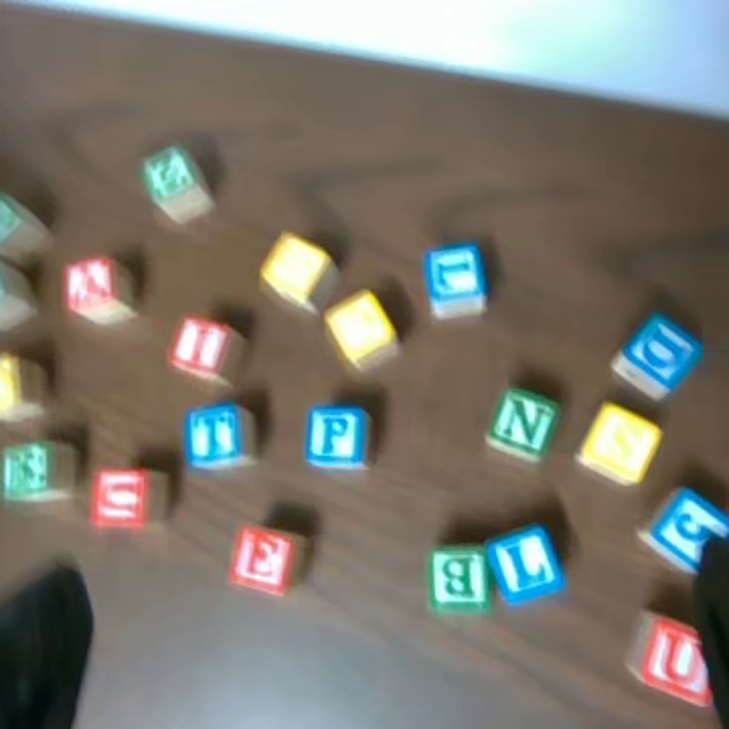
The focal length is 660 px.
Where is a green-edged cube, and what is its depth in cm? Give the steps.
Position in the image: (456, 563)
Opposite edges: (459, 547), (459, 612)
Apparent size = 612 - 547 = 65 px
Actual size ≈ 3.1 cm
Depth = focal length · actual size / apparent size = 660 · 3.1 / 65 = 31.5 cm
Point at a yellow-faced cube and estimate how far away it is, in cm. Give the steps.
Position in the image: (618, 446)
Opposite edges: (590, 430), (651, 461)
Apparent size = √((651 - 590)² + (461 - 430)²) = 68 px
Actual size ≈ 3.2 cm
Depth = focal length · actual size / apparent size = 660 · 3.2 / 68 = 31.1 cm
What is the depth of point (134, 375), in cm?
41.5
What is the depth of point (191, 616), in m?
0.37
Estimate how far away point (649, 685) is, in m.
0.33
